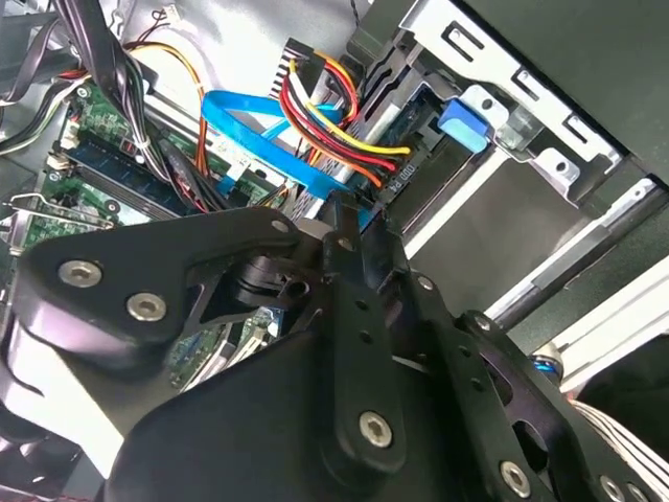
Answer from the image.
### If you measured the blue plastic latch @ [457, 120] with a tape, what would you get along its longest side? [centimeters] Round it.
2

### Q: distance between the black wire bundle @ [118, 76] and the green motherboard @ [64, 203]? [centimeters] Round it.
16

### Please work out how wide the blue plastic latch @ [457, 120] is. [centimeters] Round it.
1

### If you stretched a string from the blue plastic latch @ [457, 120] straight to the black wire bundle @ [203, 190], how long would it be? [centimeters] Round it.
16

